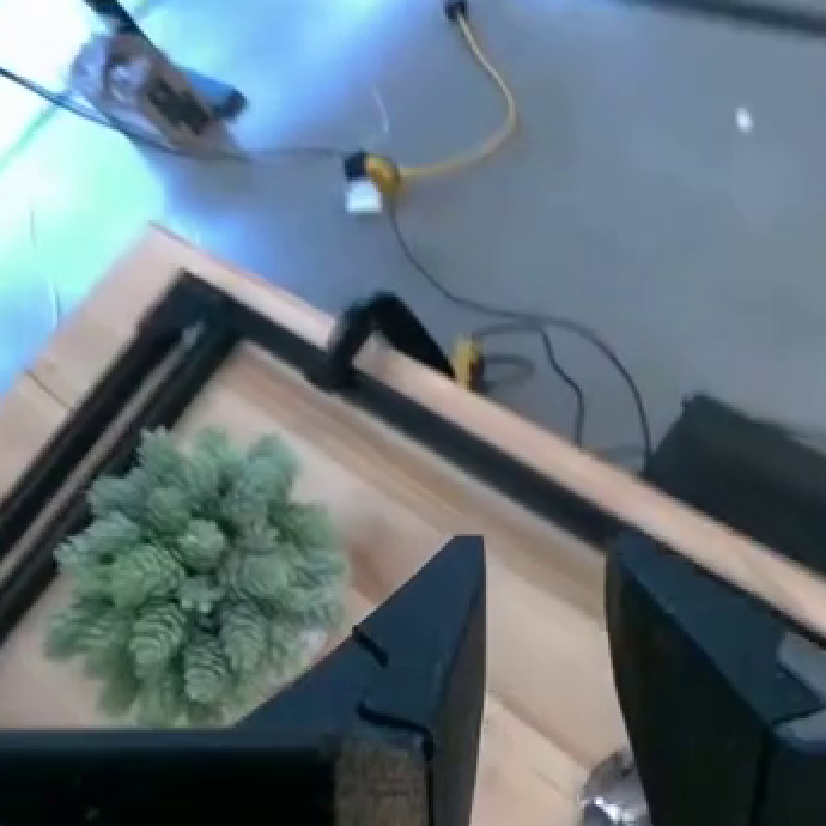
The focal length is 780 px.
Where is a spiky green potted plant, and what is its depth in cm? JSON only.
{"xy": [202, 563], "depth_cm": 36.2}
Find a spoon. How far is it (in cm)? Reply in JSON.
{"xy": [616, 812], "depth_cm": 37.1}
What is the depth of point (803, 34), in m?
1.639
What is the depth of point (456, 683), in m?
0.069
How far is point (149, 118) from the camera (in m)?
2.111
